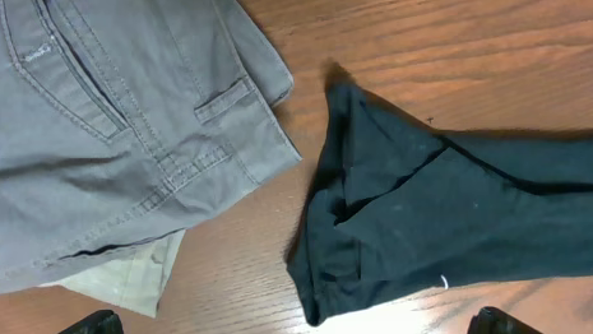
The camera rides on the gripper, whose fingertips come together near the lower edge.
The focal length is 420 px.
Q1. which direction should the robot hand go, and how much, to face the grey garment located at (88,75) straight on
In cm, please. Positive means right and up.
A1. -12.9, 2.0

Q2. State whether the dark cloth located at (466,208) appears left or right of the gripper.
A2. right

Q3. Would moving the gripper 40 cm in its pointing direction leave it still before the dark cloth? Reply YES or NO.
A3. NO

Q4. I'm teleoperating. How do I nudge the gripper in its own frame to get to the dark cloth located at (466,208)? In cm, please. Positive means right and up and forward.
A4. 14.0, -9.7, 22.9

